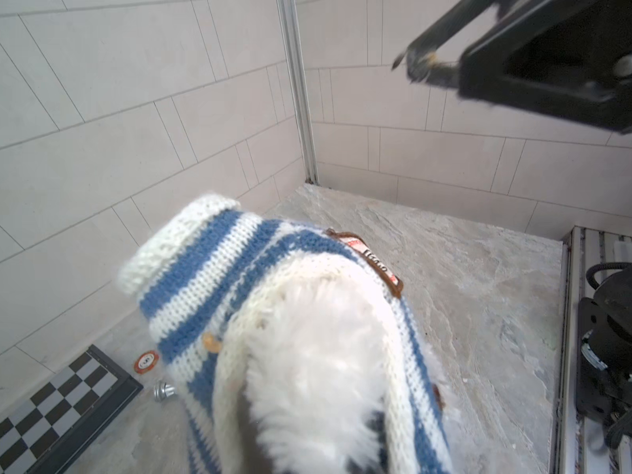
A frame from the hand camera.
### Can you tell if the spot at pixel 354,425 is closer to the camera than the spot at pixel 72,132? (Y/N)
Y.

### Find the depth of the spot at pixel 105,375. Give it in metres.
Approx. 0.425 meters.

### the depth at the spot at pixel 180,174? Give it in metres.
Approx. 0.616 meters.

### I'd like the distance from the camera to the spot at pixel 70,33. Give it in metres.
Approx. 0.439 meters.

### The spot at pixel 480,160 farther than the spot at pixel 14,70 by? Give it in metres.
Approx. 0.220 meters.

